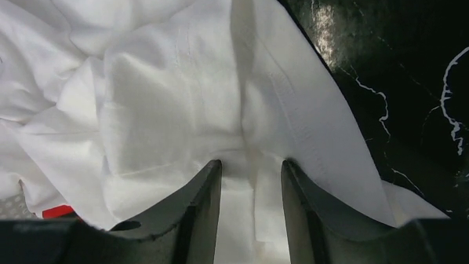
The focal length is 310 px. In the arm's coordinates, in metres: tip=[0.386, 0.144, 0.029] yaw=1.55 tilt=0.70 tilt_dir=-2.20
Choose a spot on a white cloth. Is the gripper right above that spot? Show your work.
White cloth: at (118, 108)
Where the gripper would land: (250, 166)
Error right in the image ≈ -0.052 m
Error up in the image ≈ 0.030 m
Image right, in the arm's axes = (cos(yaw), sin(yaw)) = (cos(1.55), sin(1.55)) = (0.021, 1.000)
Image up, in the arm's axes = (-sin(yaw), cos(yaw)) = (-1.000, 0.021)
Move = error right · image right + error up · image up = -0.052 · (0.021, 1.000) + 0.030 · (-1.000, 0.021) = (-0.031, -0.051) m
Goal = tip + move = (0.386, 0.144) + (-0.031, -0.051) = (0.355, 0.093) m
Distance to move = √((-0.031)² + (-0.051)²) = 0.060 m
Lined up (within 0.02 m)? 0.060 ≥ 0.02, so no
